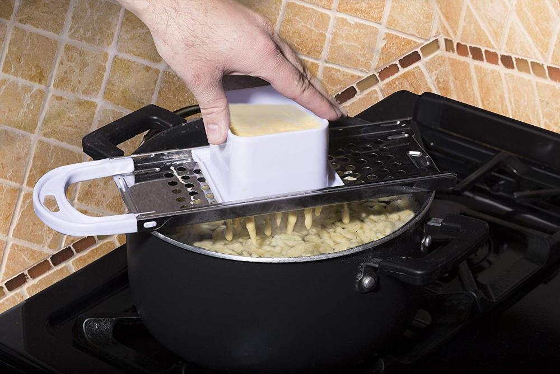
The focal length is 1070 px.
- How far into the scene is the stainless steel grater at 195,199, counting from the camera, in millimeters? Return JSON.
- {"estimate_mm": 751}
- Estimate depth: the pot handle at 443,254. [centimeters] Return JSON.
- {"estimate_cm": 73.7}
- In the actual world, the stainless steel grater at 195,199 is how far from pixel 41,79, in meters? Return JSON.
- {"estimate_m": 0.263}
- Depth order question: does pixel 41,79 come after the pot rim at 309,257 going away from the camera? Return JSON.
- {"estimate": true}
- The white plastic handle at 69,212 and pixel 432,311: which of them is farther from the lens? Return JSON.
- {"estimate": "pixel 432,311"}
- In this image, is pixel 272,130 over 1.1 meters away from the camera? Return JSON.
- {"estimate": false}
